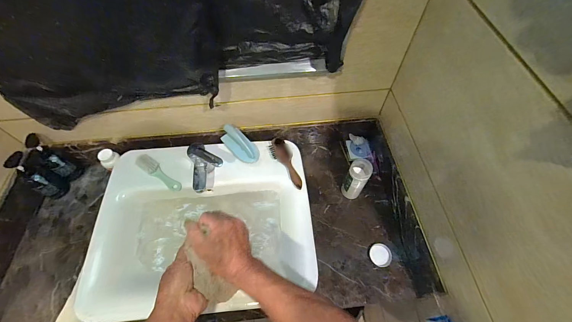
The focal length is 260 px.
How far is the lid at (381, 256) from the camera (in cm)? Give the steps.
Opposite edges: (380, 243), (380, 267)
Real size across the view ~ 6.8 cm
Size in pixels = 267 - 243 = 24 px
Distance = focal length * real size / size in pixels = 260 * 6.8 / 24 = 73.7 cm
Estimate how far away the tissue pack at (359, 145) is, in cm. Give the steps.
Opposite edges: (346, 146), (370, 147)
Real size across the view ~ 8.1 cm
Size in pixels = sqrt((370 - 346)**2 + (147 - 146)**2) = 24 px
Distance = focal length * real size / size in pixels = 260 * 8.1 / 24 = 87.8 cm
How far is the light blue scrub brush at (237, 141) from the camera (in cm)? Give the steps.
Opposite edges: (222, 127), (257, 160)
Real size across the view ~ 13.8 cm
Size in pixels = sqrt((257 - 222)**2 + (160 - 127)**2) = 48 px
Distance = focal length * real size / size in pixels = 260 * 13.8 / 48 = 74.8 cm
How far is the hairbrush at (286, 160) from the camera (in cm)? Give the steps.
Opposite edges: (272, 139), (302, 187)
Real size across the view ~ 16.0 cm
Size in pixels = sqrt((302 - 272)**2 + (187 - 139)**2) = 57 px
Distance = focal length * real size / size in pixels = 260 * 16.0 / 57 = 73.0 cm
